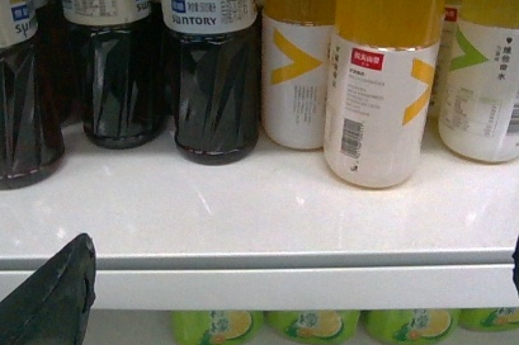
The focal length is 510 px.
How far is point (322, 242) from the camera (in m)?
0.30
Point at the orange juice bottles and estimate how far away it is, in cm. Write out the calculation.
Pixel: (387, 32)
Endpoints: (333, 27), (439, 40)
Span in pixels = sqrt((439 - 333)^2 + (40 - 27)^2) = 107 px
True span: about 6.5 cm
Depth = focal length * true span / span in pixels = 510 * 6.5 / 107 = 31.0 cm
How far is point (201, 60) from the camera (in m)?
0.33
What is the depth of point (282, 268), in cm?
29.8
